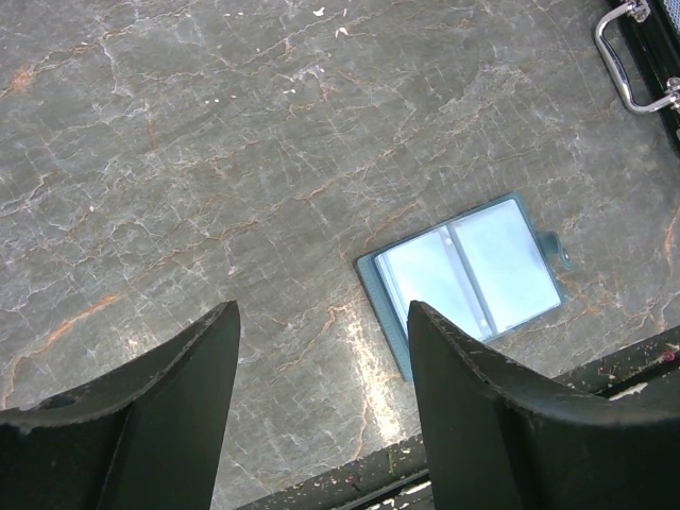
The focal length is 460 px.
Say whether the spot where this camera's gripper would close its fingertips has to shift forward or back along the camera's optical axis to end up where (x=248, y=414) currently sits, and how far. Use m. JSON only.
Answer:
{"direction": "forward", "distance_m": 0.175}

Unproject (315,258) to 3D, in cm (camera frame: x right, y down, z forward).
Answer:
(-1.9, 0.3, 35.2)

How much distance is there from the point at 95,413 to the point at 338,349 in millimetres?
289

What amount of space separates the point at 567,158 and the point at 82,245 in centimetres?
41.0

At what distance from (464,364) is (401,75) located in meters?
0.348

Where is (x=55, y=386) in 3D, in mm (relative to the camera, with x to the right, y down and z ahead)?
(-188, 87, 297)

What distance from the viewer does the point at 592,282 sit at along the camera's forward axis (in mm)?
411

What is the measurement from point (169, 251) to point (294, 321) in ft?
0.340

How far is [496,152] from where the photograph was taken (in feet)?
1.329

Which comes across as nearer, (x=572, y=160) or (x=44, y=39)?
(x=44, y=39)

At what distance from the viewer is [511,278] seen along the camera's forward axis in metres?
0.378

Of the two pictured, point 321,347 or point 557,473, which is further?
point 321,347

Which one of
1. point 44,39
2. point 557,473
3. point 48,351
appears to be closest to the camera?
point 557,473

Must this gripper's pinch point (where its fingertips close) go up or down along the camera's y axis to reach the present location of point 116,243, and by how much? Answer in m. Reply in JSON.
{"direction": "up", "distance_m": 0.027}

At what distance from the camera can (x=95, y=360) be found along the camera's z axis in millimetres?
305

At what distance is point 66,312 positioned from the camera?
30.5 cm

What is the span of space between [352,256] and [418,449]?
0.157 metres

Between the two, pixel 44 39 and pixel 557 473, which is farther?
pixel 44 39

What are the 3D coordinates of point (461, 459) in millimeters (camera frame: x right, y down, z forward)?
(24, 41, 91)

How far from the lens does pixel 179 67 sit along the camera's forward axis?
0.347 meters

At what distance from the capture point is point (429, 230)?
1.224 ft

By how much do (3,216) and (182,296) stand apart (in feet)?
0.426

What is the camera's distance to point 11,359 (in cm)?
29.3

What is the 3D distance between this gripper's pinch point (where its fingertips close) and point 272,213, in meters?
0.211

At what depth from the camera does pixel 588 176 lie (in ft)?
1.396

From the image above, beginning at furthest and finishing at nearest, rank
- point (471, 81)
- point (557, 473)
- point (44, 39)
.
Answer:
point (471, 81), point (44, 39), point (557, 473)

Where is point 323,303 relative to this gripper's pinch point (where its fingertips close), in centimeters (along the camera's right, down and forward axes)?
(-0.7, 1.8, 20.0)
